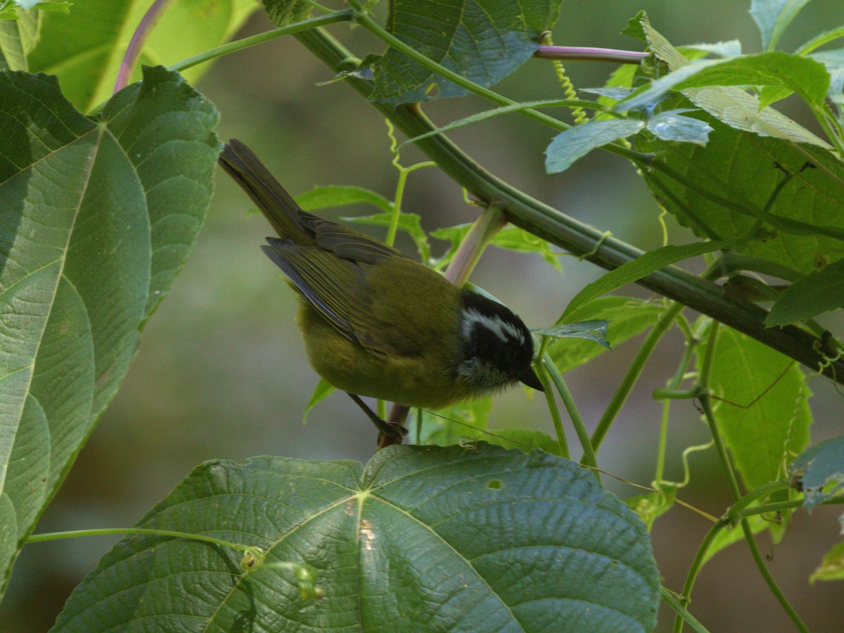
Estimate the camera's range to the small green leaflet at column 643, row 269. around 45.0cm
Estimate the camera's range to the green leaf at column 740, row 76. around 40.8cm
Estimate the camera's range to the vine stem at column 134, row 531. around 44.1cm
